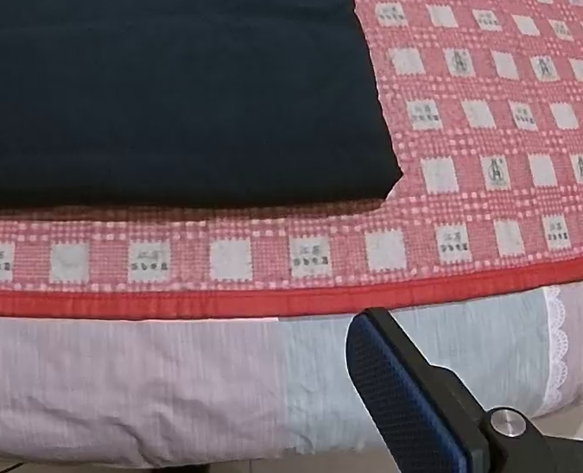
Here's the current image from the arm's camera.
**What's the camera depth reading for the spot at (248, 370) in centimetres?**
47.7 centimeters

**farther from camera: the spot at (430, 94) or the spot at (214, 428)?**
The spot at (430, 94)

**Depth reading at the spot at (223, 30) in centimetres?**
57.0 centimeters

